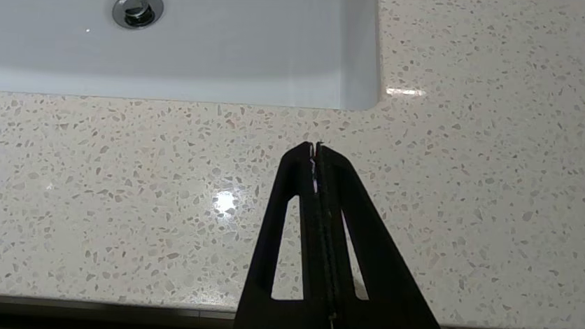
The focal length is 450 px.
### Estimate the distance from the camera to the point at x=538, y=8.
Around 12.7 in.

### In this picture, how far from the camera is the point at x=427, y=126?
Around 10.7 in.

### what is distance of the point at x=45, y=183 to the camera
Around 9.8 in.

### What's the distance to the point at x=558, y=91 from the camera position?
Around 11.5 in.

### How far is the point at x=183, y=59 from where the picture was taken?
Around 18.1 in.

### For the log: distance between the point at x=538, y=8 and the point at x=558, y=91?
Around 2.8 in.

